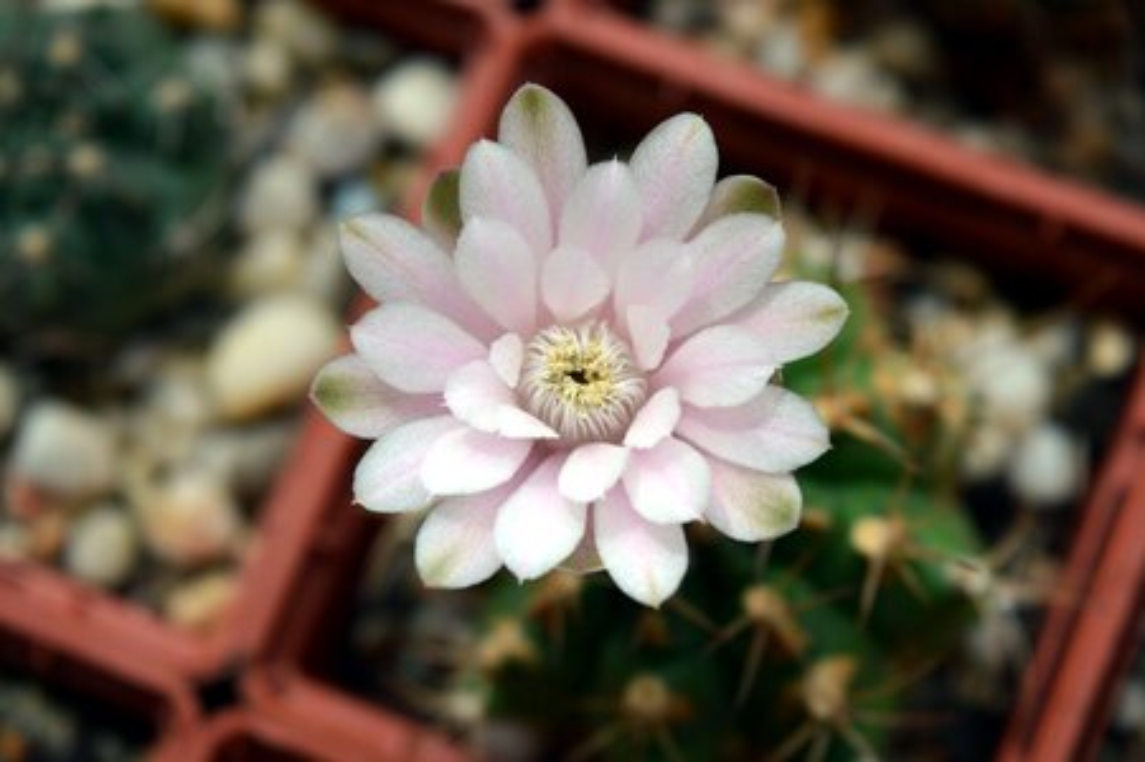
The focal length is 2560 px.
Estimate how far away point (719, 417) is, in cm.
21.6
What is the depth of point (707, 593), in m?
0.257
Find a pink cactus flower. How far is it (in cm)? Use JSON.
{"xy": [577, 359], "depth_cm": 22.2}
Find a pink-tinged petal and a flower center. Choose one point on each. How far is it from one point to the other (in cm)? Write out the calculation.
Pink-tinged petal: at (760, 430), depth ≈ 21.3 cm
Flower center: at (582, 382), depth ≈ 22.1 cm
Gap in the image plane ≈ 1.5 cm
Depth gap = 22.1 - 21.3 = 0.8 cm
Total distance = √(gap in the image plane² + depth gap²) = √(1.5² + 0.8²) = 1.7 cm
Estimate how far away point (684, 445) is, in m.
0.213
